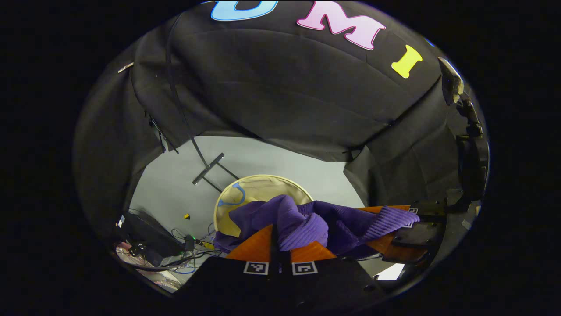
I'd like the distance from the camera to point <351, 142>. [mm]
Approximately 984 millimeters.
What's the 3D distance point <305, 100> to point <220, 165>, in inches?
Approximately 27.1 inches.
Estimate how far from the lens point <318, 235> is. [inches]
Approximately 4.0 inches.
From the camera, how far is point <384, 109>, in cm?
Approximately 65.4 centimeters.
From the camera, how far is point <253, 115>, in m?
Approximately 0.816 meters.
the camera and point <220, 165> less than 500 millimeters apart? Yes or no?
No.
